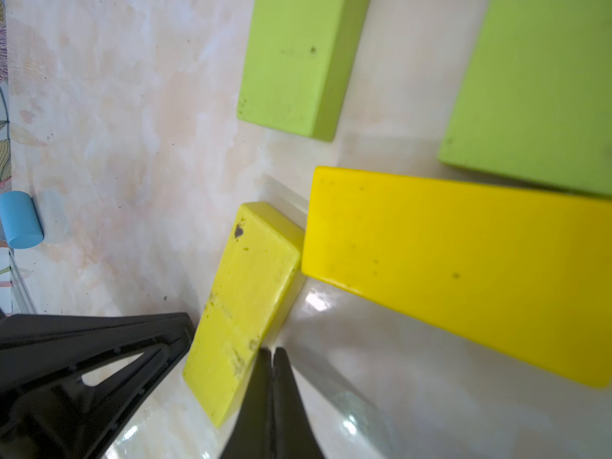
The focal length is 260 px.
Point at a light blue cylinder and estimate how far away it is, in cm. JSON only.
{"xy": [23, 231], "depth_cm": 27.8}
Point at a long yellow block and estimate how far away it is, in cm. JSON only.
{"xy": [523, 270], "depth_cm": 4.8}
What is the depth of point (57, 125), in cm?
23.0
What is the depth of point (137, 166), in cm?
15.4
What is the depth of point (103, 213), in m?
0.189
